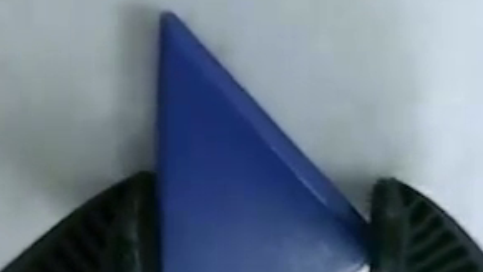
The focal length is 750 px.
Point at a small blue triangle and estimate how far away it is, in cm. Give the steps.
Position in the image: (234, 206)
Opposite edges: (157, 211), (358, 215)
Span in the image = √((358 - 157)² + (215 - 211)²) = 201 px
Actual span ≈ 3.1 cm
Distance = focal length × actual span / span in the image = 750 × 3.1 / 201 = 11.6 cm
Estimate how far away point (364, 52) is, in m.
0.108
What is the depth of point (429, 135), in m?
0.115
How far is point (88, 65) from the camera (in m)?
0.105
